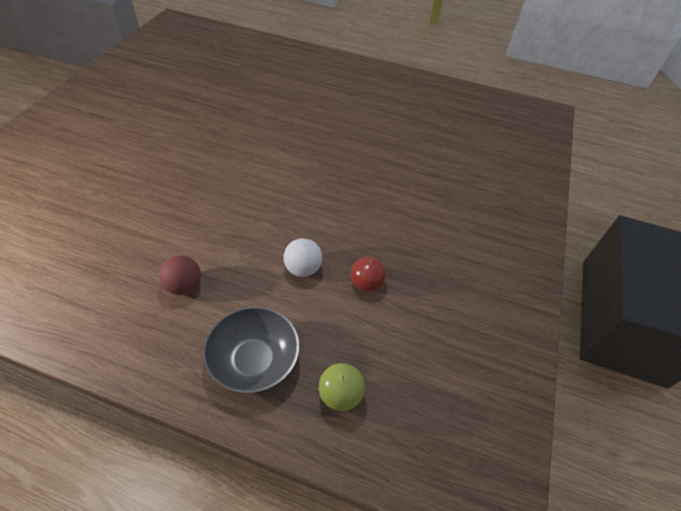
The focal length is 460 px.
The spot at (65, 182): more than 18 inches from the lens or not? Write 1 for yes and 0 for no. 1
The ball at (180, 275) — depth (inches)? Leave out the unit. 29.3
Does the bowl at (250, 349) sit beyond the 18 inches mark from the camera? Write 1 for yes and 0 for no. 1
